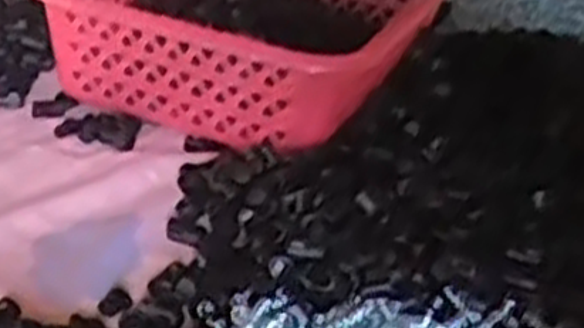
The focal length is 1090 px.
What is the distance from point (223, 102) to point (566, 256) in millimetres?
192

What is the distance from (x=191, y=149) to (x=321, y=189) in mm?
104

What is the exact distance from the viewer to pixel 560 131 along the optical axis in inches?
25.65

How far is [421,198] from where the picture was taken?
562 mm

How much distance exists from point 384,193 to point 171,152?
12.6cm

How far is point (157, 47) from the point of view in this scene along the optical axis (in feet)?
1.925

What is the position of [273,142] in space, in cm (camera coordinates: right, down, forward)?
(-1.0, -1.2, 59.8)

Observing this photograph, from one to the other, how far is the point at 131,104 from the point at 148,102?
1.2 cm

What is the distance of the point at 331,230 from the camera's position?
512 millimetres

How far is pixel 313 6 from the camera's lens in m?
0.802

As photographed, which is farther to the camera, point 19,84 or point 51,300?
point 19,84

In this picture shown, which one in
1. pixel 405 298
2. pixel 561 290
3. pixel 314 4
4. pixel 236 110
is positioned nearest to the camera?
pixel 405 298

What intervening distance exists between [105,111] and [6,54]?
10.3cm

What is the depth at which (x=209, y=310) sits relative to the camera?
46.4cm

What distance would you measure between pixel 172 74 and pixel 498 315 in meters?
0.221

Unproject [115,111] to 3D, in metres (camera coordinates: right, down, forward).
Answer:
(-0.103, -0.031, 0.629)

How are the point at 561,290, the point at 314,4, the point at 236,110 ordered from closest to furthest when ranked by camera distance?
the point at 561,290 → the point at 236,110 → the point at 314,4

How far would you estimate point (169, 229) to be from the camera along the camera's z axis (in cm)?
53.5

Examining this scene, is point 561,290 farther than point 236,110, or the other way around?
point 236,110

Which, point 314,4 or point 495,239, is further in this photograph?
point 314,4

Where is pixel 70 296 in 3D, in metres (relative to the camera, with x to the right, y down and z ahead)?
(-0.098, 0.058, 0.474)

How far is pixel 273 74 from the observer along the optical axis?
0.564 m

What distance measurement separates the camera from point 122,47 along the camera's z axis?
1.962ft
